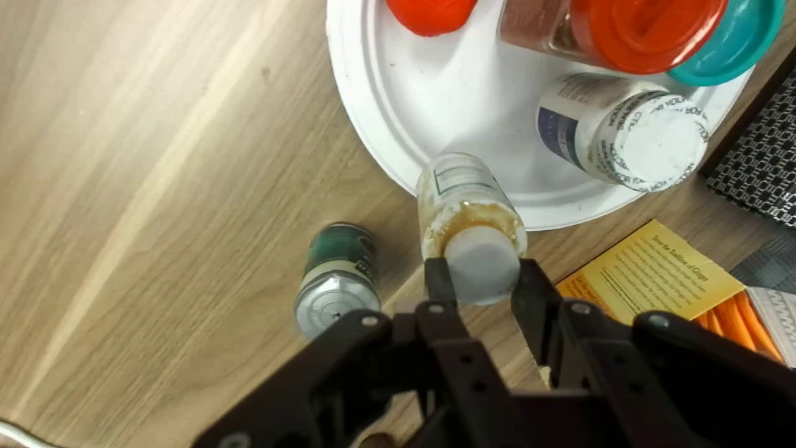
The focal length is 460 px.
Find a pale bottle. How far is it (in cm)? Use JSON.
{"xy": [466, 180], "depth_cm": 19.7}
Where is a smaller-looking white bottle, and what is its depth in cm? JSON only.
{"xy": [621, 130], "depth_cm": 17.9}
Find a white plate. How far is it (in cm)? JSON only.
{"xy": [448, 105], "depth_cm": 25.3}
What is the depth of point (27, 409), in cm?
33.3
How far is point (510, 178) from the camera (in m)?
0.27
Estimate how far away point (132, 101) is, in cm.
24.6
